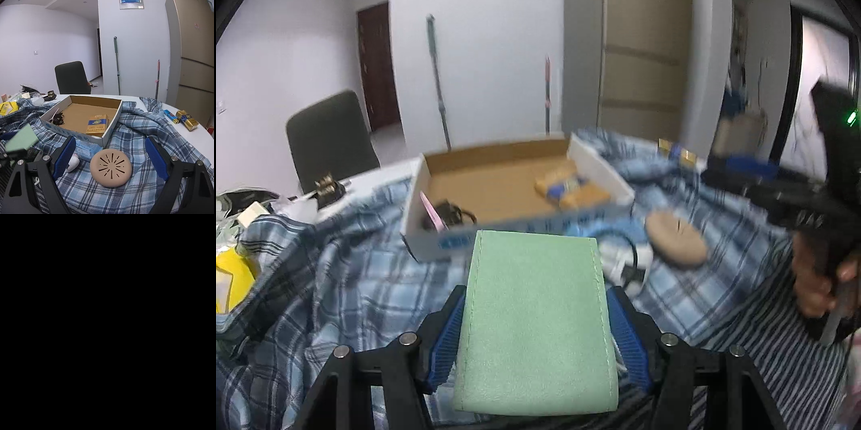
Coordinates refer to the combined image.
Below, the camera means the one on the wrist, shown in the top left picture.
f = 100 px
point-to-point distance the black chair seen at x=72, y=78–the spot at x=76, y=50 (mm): 2013
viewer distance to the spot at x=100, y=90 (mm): 2840
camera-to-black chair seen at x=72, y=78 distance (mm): 1114
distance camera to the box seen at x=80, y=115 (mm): 356
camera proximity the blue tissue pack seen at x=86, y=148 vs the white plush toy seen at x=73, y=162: white plush toy
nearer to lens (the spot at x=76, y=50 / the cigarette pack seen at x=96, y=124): cigarette pack seen at x=96, y=124
